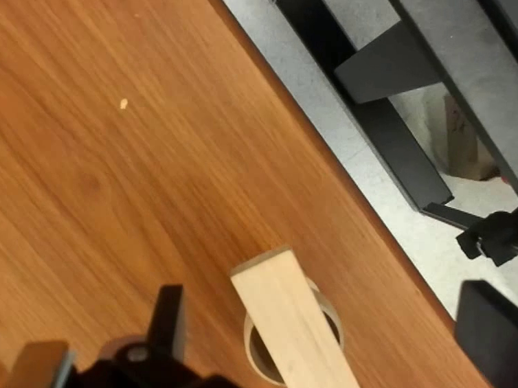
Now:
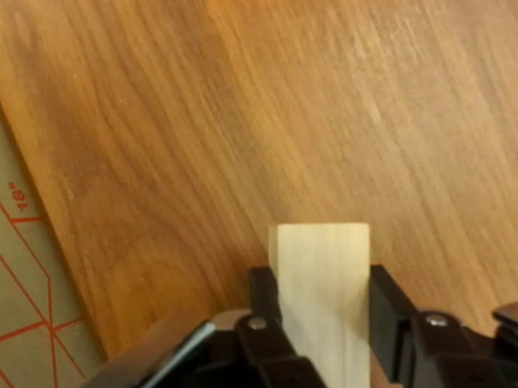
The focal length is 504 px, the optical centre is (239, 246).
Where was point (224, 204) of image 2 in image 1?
out of view
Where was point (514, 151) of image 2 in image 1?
[14, 148]
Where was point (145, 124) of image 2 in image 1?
out of view
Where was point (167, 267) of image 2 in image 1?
out of view
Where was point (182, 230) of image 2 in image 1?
out of view
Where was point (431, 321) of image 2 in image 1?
on the gripper
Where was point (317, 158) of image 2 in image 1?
out of view
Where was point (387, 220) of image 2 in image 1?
out of view
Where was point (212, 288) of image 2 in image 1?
out of view
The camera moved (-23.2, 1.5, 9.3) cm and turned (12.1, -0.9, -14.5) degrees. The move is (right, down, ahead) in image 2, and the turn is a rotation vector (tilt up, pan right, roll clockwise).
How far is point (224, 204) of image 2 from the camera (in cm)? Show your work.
In image 1: out of view, so can't triangulate
Depth by eye ~ 22.3 cm
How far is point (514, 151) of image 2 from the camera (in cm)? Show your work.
In image 1: (14, 148)
Lens distortion: small
Corrected for the turn = (14, 148) rotated by (-12.1, 0.9, 14.5) degrees = (47, 205)
Disparity in x = 47 - 514 = -467 px
Pixels from centre = 47 - 239 = -192 px
Depth = (focal length * move right - pixels from centre * move ahead) / disparity = (504 * (-23.2) - (-192) * 9.3) / (-467) = (-11692.8 - (-1785.6)) / (-467) = -9907.2 / (-467) = 21.2 cm
